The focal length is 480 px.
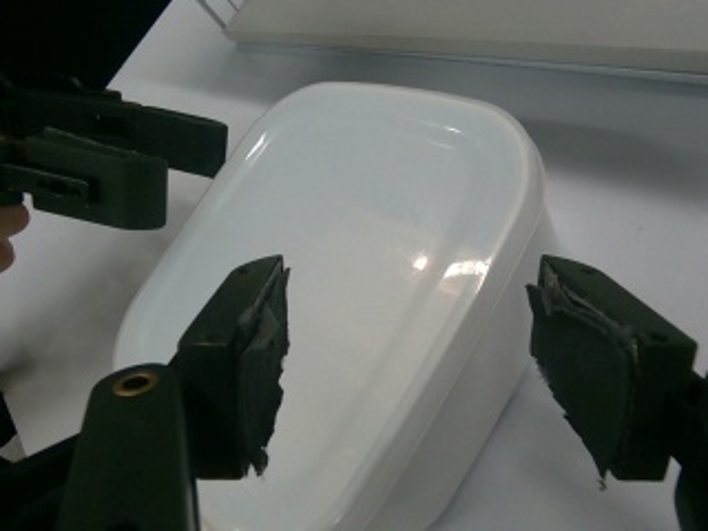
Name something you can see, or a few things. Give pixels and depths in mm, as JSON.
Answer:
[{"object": "container", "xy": [379, 222], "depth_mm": 124}]

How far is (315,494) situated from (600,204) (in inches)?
5.12

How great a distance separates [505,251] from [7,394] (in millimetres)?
342

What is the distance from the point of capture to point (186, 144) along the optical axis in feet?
0.691

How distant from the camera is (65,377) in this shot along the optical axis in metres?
0.289

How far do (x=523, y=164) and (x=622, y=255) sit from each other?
67 millimetres

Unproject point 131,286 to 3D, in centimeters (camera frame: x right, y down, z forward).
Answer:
(-13.4, 1.3, 29.5)

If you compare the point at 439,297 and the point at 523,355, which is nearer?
the point at 439,297

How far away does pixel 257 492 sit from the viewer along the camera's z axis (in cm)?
11.0

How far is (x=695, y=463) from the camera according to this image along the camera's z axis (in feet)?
0.213

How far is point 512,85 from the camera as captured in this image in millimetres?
203

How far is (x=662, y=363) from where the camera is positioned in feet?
0.220

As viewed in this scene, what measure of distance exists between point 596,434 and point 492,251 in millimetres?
41

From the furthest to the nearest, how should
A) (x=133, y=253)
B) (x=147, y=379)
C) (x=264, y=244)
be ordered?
(x=133, y=253)
(x=264, y=244)
(x=147, y=379)

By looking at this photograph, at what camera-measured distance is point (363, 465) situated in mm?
99

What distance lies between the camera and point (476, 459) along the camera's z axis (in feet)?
0.491

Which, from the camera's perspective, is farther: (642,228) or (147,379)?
(642,228)

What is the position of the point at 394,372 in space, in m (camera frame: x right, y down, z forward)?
(0.009, 0.023, 0.103)
